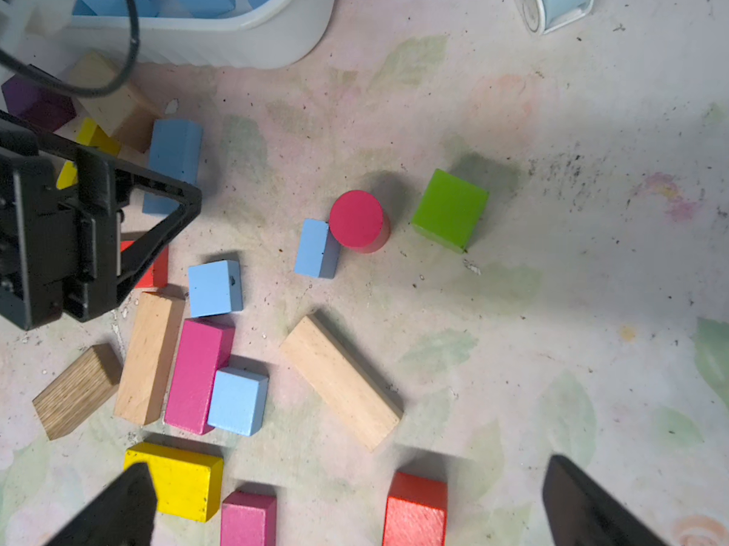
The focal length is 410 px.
depth of the green cube at 452,202
Use cm.
Answer: 20.7 centimetres
Would the tool's pointing direction hit within 4 centimetres of the green cube at 452,202? (yes/no)
Answer: no
Along the hand's up/down axis, how far is the red block at 416,503 from the gripper's pointing line in cm?
Answer: 10.6 centimetres down
distance from fingertips to the blue cube at 238,386 in cm?
Answer: 16.0 centimetres
From the camera, how far is the red block at 416,503 in cm?
Answer: 19.8 centimetres
Could you tell me how far to the left or right the red block at 416,503 is from the fingers in cm?
Answer: 3.6 centimetres right
